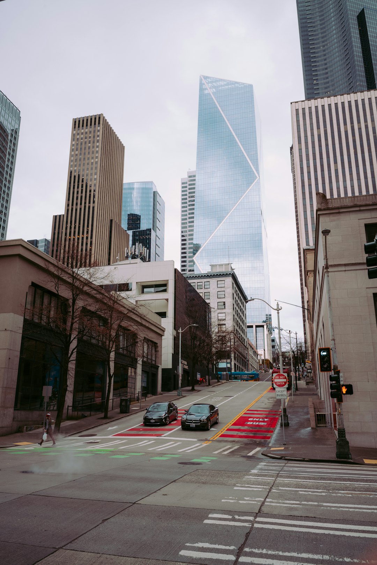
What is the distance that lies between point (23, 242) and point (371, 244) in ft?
79.7

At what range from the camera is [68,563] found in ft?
18.3

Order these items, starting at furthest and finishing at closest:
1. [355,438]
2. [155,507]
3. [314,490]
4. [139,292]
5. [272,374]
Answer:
1. [139,292]
2. [272,374]
3. [355,438]
4. [314,490]
5. [155,507]

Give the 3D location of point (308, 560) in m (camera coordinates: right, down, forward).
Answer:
(1.63, 3.80, 5.63)

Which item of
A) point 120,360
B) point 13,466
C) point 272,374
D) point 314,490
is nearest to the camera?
point 314,490

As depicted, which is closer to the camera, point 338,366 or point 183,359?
point 338,366

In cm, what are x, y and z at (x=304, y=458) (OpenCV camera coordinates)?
(493, 748, 1753)

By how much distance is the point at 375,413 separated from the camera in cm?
2088

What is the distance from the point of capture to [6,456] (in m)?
16.9

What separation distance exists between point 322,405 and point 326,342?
11277mm

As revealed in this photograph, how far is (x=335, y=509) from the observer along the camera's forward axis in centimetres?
825

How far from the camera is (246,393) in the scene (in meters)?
56.0

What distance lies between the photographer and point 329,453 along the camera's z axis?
18875 mm

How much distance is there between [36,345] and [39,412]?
489cm

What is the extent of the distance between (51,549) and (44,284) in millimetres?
26837

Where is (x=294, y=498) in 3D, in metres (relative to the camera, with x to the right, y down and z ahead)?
(2.37, 4.83, 9.23)

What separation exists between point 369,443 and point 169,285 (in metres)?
52.7

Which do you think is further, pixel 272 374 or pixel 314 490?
pixel 272 374

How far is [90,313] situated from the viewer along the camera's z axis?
36688 millimetres

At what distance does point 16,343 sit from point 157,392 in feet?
109

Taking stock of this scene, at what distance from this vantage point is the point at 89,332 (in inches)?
1401

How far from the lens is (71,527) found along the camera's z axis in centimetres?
711

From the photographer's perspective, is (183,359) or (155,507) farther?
(183,359)
